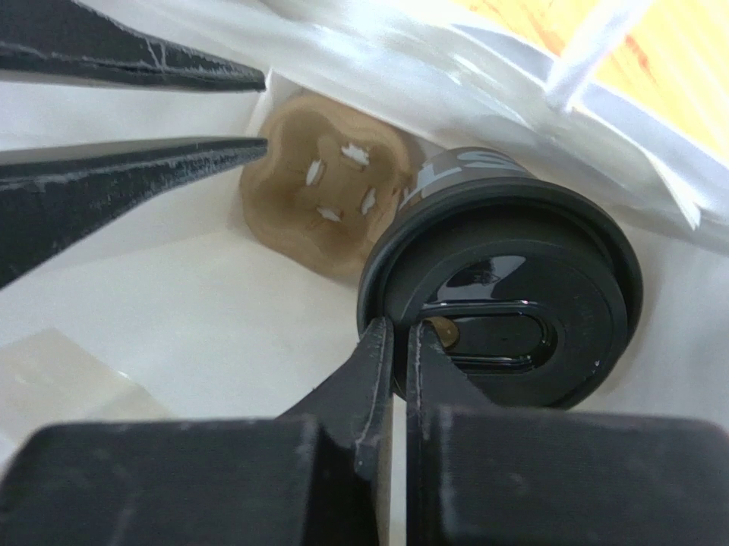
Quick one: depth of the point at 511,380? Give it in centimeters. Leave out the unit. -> 14.6
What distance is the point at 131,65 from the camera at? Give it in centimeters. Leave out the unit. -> 8.9
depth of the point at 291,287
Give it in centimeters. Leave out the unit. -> 31.0
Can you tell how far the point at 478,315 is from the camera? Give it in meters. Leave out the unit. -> 0.140
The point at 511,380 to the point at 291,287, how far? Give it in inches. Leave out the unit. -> 7.4
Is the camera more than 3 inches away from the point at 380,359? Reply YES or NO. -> YES
